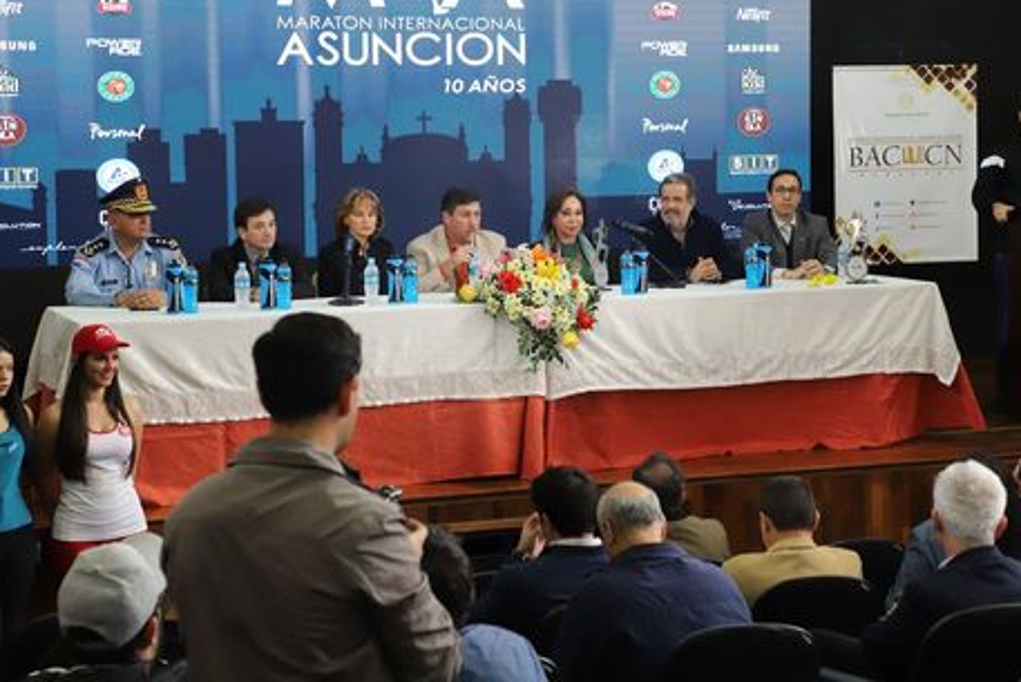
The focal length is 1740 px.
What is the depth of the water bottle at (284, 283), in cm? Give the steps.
Edge pixels: (282, 263), (283, 309)
Physical size ≈ 16.2 cm
Size in the image = sqrt((283 - 282)^2 + (309 - 263)^2) = 46 px
Distance = focal length * physical size / size in the image = 1740 * 16.2 / 46 = 612.8 cm
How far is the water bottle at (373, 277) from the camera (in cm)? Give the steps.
Edge pixels: (371, 257), (372, 302)
Physical size ≈ 16.5 cm
Size in the image = sqrt((372 - 371)^2 + (302 - 257)^2) = 45 px
Distance = focal length * physical size / size in the image = 1740 * 16.5 / 45 = 638.0 cm
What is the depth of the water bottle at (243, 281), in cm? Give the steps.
Edge pixels: (243, 261), (243, 305)
Physical size ≈ 15.7 cm
Size in the image = 305 - 261 = 44 px
Distance = focal length * physical size / size in the image = 1740 * 15.7 / 44 = 620.9 cm
